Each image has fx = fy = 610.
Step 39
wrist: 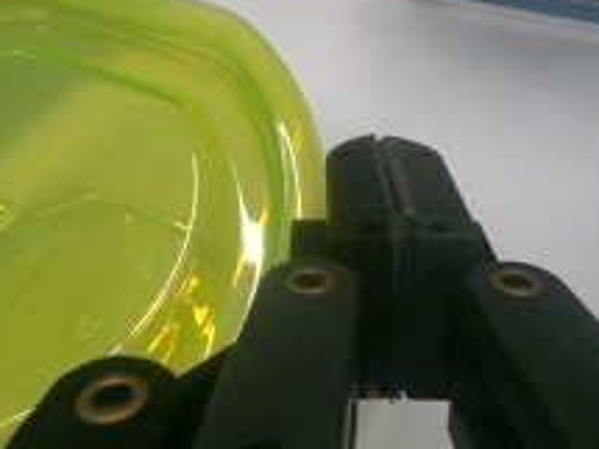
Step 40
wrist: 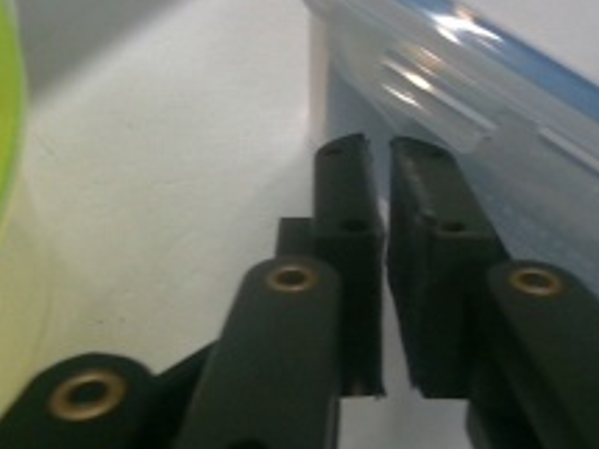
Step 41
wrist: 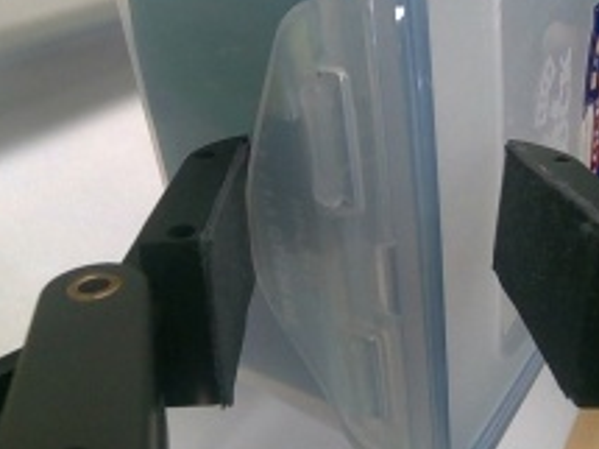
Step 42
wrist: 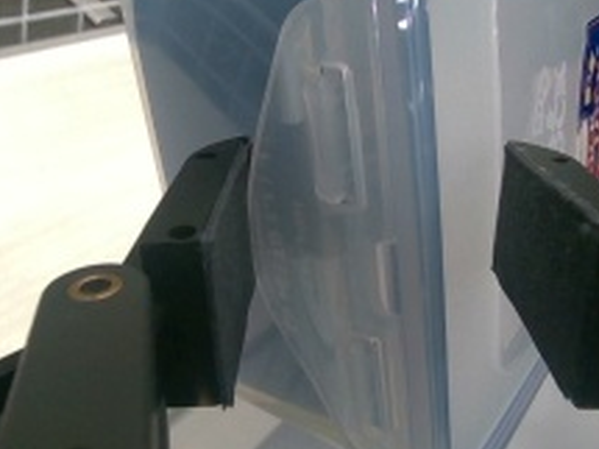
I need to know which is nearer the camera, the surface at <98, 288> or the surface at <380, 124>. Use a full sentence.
For the surface at <98, 288> versus the surface at <380, 124>, closer to the camera is the surface at <98, 288>.
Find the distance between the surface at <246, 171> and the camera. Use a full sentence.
Relative to the camera, the surface at <246, 171> sits at a depth of 4.6 inches.
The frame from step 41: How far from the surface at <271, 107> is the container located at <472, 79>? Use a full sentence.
Measured point to point, the container located at <472, 79> and the surface at <271, 107> are 1.7 inches apart.
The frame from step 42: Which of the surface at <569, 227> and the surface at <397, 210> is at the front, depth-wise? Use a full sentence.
In the comparison between the surface at <569, 227> and the surface at <397, 210>, the closer to the camera is the surface at <569, 227>.
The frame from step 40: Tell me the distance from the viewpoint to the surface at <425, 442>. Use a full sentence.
The range from the camera to the surface at <425, 442> is 4.8 inches.
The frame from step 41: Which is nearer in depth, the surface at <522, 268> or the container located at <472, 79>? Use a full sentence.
Of the surface at <522, 268> and the container located at <472, 79>, the camera is closer to the surface at <522, 268>.
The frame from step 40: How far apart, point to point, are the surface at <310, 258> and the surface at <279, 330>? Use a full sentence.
A straight line from the surface at <310, 258> to the surface at <279, 330> would be 0.6 inches long.
